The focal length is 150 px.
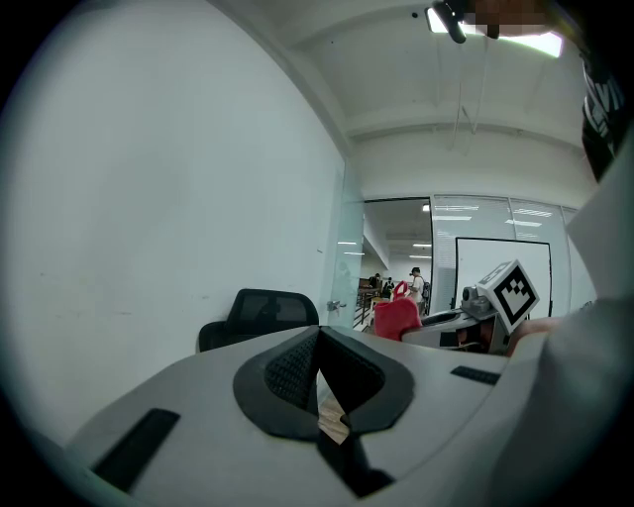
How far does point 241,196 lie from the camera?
58.4 centimetres

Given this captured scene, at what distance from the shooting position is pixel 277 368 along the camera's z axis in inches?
2.55

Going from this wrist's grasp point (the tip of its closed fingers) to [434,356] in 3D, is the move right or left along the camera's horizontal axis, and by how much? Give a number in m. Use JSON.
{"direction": "right", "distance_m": 0.051}

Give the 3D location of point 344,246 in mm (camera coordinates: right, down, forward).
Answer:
(266, -69, 1491)

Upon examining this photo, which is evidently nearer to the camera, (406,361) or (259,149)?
(406,361)

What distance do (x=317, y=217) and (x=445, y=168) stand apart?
77.83 inches

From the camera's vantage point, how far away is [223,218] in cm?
52.4

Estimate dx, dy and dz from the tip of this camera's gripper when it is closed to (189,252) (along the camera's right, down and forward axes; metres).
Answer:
(-0.447, -0.057, 0.312)

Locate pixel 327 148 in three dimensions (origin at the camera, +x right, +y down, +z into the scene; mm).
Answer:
(88, -979, 1225)

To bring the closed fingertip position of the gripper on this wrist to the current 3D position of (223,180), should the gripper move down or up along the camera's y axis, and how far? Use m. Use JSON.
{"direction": "up", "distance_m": 0.342}

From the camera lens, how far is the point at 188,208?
407 mm

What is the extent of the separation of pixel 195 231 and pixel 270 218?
368 mm

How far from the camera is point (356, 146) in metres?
2.248

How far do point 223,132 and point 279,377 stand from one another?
787 mm

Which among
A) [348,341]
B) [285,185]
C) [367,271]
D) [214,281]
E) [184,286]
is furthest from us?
[367,271]

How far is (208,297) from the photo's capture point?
475 millimetres

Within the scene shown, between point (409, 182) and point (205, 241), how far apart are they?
2.274 metres

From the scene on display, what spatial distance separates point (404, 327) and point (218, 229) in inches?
24.94

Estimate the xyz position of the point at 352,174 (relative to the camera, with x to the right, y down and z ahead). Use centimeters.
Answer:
(42.5, -97.4, 171.1)

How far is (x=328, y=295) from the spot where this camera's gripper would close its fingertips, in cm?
121.9

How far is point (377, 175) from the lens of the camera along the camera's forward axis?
1.977 m

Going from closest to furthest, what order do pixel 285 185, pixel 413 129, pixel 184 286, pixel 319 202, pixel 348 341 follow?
pixel 348 341 < pixel 184 286 < pixel 285 185 < pixel 319 202 < pixel 413 129

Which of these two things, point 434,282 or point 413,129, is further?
point 413,129

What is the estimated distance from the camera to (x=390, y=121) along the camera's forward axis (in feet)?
5.247

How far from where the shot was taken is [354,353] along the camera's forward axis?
72 millimetres

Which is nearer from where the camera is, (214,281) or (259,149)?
(214,281)

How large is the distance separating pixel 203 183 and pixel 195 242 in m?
0.216
